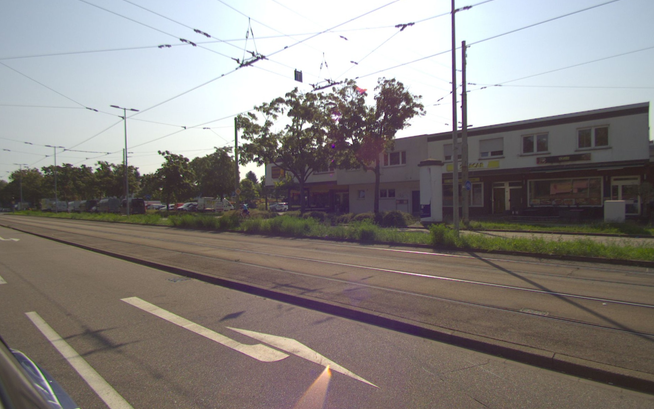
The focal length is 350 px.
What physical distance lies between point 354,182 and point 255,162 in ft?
32.3

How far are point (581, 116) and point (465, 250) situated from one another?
18582mm

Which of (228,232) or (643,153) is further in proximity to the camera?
(643,153)

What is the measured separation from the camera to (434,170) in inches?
886

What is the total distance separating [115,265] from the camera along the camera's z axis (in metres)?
9.84

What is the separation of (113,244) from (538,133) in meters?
26.4

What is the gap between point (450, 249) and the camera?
10.9 m

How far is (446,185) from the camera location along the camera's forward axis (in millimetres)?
30961

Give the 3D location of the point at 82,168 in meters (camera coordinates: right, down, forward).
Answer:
(-52.86, -7.55, 76.04)

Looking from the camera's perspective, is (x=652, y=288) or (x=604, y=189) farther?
(x=604, y=189)

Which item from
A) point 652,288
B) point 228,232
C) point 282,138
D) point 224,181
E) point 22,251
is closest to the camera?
point 652,288

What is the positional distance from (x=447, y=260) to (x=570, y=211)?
21.1 meters

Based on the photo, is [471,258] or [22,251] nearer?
[471,258]

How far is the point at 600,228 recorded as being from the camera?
17.6m

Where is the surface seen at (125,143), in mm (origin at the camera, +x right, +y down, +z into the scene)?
(-18352, -5437, 32141)

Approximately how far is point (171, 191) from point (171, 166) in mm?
4318

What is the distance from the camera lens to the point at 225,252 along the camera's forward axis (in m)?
11.5

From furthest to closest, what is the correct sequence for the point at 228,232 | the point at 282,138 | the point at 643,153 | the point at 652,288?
1. the point at 282,138
2. the point at 643,153
3. the point at 228,232
4. the point at 652,288

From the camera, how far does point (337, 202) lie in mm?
43667

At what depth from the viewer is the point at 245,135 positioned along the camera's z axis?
30.9 meters

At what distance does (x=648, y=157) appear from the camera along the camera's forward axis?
20.8 metres

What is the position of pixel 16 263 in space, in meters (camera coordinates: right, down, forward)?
(-8.83, 1.64, 10.01)

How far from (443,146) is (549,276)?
23.4m
